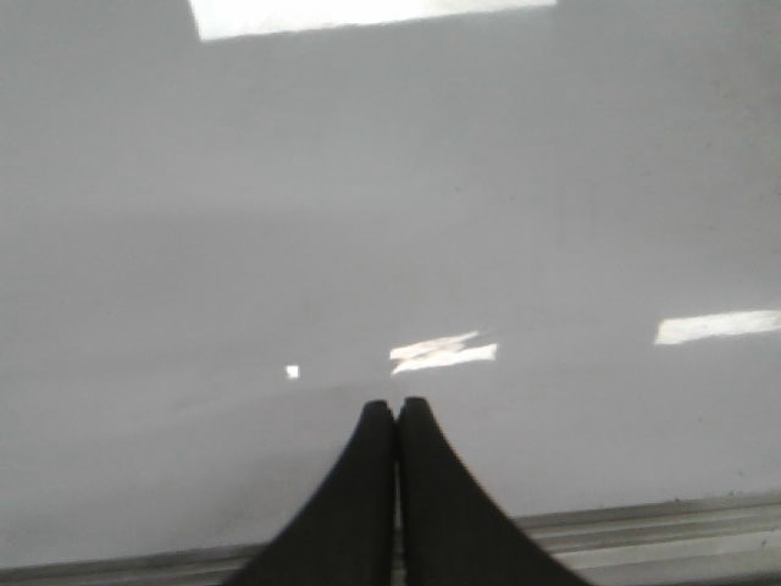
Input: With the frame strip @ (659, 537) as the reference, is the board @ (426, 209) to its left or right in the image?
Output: Left.
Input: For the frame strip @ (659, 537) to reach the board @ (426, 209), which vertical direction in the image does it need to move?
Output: Up.
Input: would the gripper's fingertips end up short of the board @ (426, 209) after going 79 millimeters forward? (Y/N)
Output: N.
